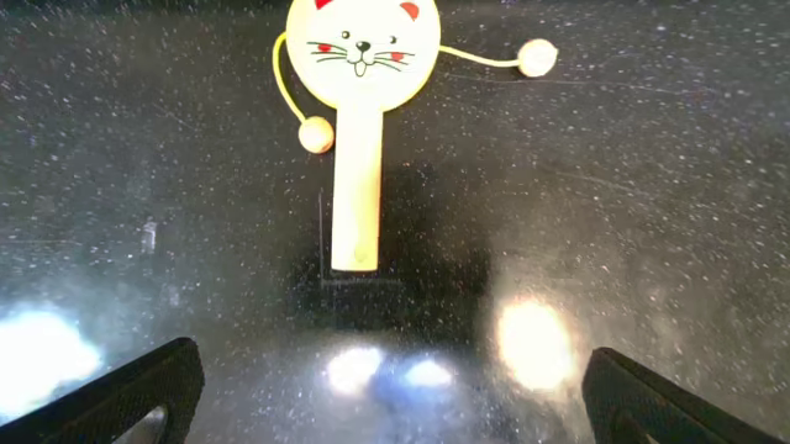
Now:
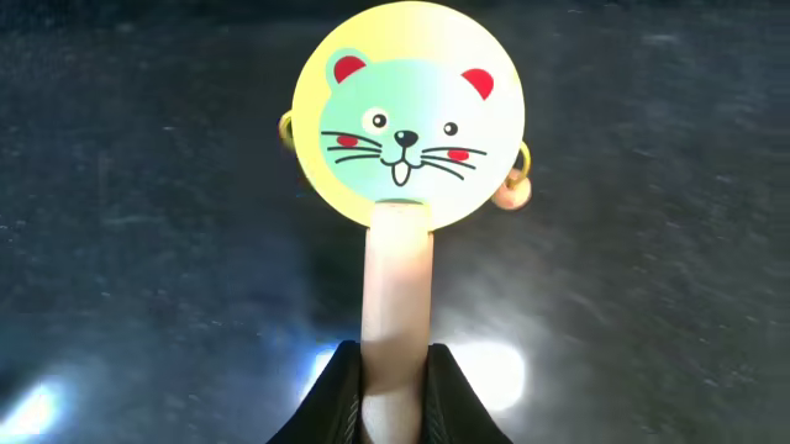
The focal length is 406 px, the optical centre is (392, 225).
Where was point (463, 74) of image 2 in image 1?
moved
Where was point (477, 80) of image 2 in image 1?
moved
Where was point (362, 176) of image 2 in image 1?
moved
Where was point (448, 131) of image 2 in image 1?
moved
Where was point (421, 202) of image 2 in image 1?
moved
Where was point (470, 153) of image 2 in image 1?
moved
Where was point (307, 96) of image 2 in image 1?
moved
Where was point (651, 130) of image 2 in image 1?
out of view
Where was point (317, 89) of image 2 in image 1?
moved
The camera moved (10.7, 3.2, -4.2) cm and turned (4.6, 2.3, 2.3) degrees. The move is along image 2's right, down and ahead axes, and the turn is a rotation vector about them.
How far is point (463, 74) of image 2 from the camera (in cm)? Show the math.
In image 1: it moved, so can't triangulate
Depth by eye ≈ 7.6 cm
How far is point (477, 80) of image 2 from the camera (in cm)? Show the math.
In image 1: it moved, so can't triangulate
Depth by eye ≈ 7.6 cm
